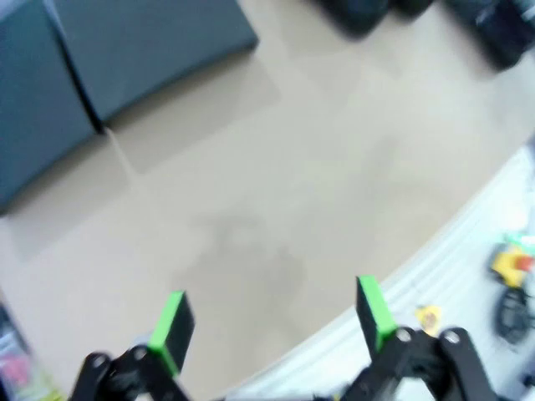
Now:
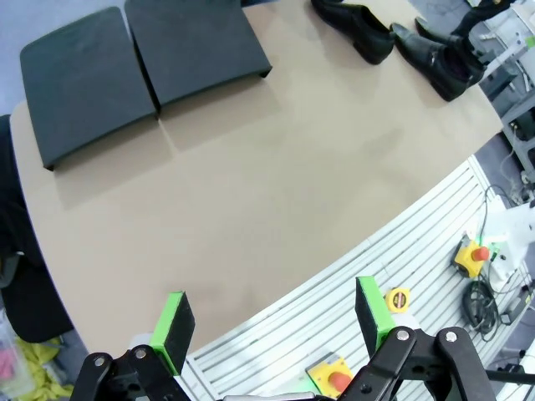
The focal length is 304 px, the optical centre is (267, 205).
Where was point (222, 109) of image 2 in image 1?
[195, 105]
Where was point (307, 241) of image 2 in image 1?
[317, 287]
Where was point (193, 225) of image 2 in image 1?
[165, 277]
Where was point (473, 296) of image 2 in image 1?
[507, 305]
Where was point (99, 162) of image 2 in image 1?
[45, 197]
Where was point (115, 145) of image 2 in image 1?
[61, 173]
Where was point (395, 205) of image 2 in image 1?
[434, 226]
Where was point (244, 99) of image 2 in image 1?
[225, 88]
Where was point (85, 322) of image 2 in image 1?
[64, 382]
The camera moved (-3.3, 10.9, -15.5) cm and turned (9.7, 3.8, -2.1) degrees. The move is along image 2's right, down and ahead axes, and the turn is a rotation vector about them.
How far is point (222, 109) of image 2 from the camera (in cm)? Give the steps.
Match in image 1: (195, 105)
Lens distortion: too large to triangulate
Depth by eye ≈ 54.6 cm
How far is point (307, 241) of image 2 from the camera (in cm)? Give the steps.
Match in image 1: (317, 287)
Lens distortion: small
Without the rotation = (317, 287) rotated by (-9.7, -3.8, 2.1) degrees = (295, 346)
Disparity in y = 346 - 241 = 105 px
Pixels from centre = 346 - 205 = 141 px
Depth = (focal length × move down - pixels from centre × move ahead) / disparity = (304 × 10.9 - 141 × (-15.5)) / 105 = (3313.6 - (-2185.5)) / 105 = 5499.1 / 105 = 52.4 cm
